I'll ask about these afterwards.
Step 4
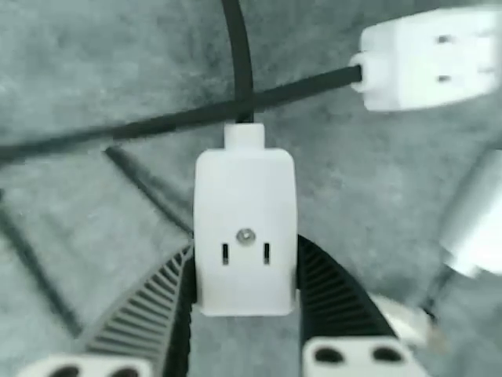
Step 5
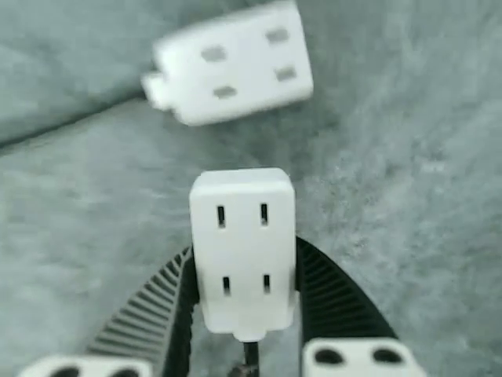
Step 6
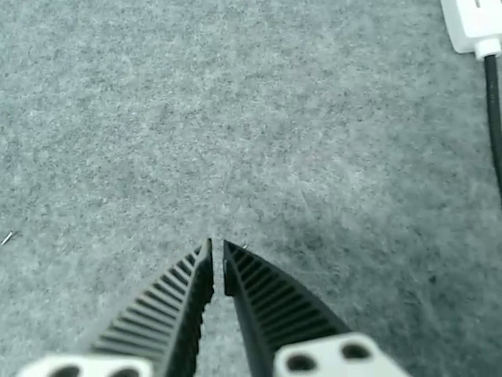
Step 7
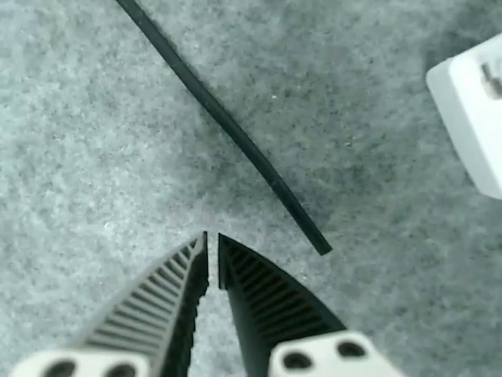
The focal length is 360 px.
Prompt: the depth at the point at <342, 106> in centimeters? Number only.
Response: 12.5

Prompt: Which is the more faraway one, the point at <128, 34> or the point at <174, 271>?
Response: point at <128, 34>

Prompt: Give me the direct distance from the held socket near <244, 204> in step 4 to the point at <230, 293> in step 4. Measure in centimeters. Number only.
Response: 2.7

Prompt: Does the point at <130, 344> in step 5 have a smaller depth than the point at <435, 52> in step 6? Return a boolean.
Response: true

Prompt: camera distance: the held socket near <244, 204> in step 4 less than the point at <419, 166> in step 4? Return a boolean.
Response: true

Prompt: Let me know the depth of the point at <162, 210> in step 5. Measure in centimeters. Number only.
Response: 15.6

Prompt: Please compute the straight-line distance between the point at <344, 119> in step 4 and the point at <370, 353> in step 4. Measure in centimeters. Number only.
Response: 10.1

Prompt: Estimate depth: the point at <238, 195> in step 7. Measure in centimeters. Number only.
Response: 13.6

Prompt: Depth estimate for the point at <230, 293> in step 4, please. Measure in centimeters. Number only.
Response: 10.8

